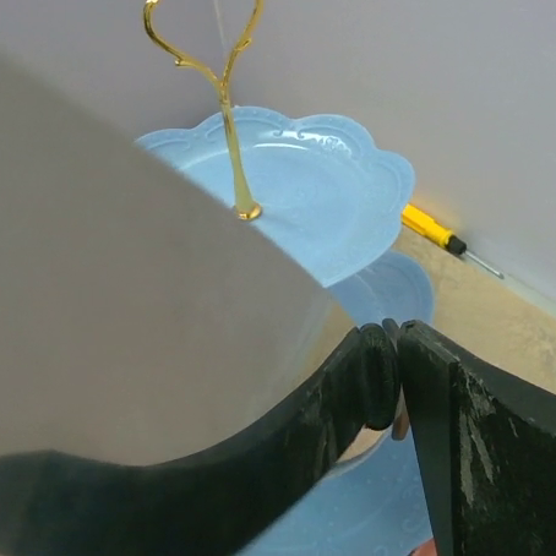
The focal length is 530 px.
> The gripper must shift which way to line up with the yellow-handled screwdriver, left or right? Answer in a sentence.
Relative to my fingers, the yellow-handled screwdriver is on my right.
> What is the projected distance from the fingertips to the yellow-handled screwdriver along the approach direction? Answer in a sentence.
The approach-axis offset between the TCP and the yellow-handled screwdriver is 30.0 cm.
